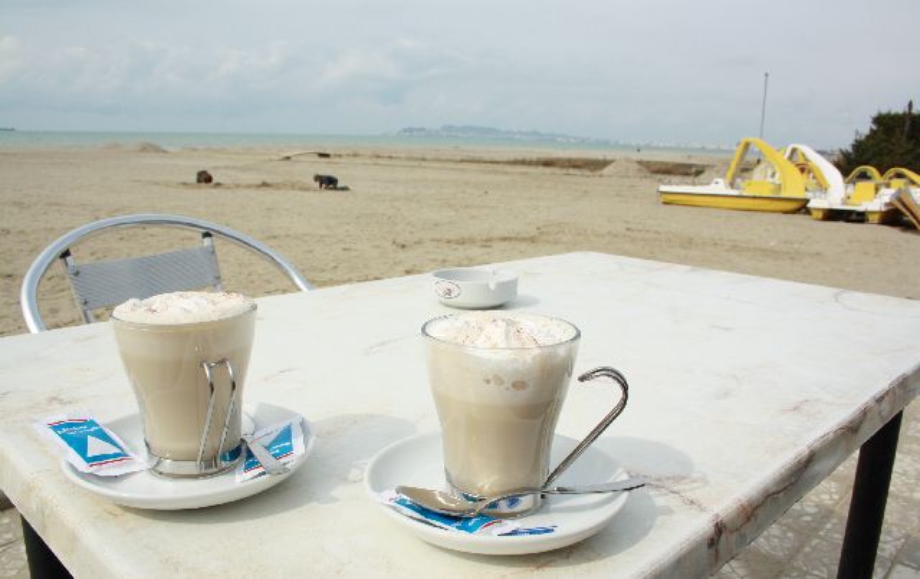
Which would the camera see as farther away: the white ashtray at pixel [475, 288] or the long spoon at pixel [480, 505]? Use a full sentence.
Given the white ashtray at pixel [475, 288] and the long spoon at pixel [480, 505], the farther one from the lens is the white ashtray.
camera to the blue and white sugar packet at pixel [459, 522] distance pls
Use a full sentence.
The estimated depth of the blue and white sugar packet at pixel [459, 522] from the camera is 0.532 meters.
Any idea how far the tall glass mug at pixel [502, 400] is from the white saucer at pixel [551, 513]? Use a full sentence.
A straight line from the tall glass mug at pixel [502, 400] to the white saucer at pixel [551, 513] would be 0.069 meters long.
